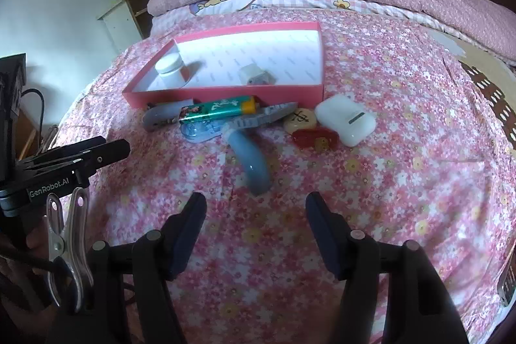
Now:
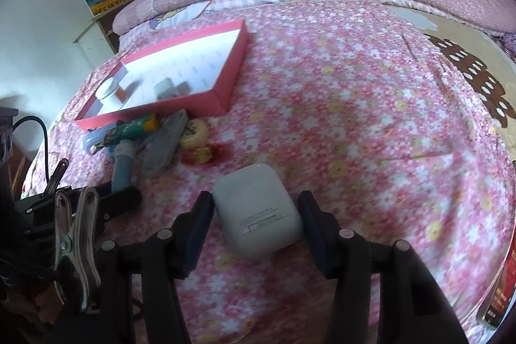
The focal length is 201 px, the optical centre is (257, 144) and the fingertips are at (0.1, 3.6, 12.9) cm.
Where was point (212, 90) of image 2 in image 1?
[321, 85]
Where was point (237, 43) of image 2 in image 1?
[321, 44]
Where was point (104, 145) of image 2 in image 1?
[179, 121]
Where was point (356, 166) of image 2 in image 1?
[426, 163]
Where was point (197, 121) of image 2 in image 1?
[304, 110]
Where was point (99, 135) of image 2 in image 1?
[171, 111]
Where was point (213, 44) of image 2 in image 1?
[283, 39]
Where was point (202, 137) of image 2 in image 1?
[314, 125]
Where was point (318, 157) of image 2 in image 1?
[404, 153]
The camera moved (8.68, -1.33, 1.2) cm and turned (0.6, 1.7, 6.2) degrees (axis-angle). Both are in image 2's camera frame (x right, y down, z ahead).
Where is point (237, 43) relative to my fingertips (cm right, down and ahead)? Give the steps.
In image 1: (321, 44)
Lens distortion: too large to triangulate
Estimated depth: about 22.3 cm
Right of the camera: about -2.4 cm
Down from the camera: about -12.4 cm
From the fingertips = (right, down, depth) - fingertips = (-2.4, -12.4, 22.3) - (0.1, 3.6, 12.9) = (-2.5, -16.0, 9.4) cm
Between the fingers? no
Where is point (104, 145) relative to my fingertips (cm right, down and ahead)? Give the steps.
In image 1: (179, 121)
Lens distortion: too large to triangulate
Estimated depth: about 17.6 cm
Right of the camera: about -17.0 cm
Down from the camera: about 0.1 cm
From the fingertips = (right, down, depth) - fingertips = (-17.0, 0.1, 17.6) - (0.1, 3.6, 12.9) = (-17.1, -3.5, 4.7) cm
Between the fingers? no
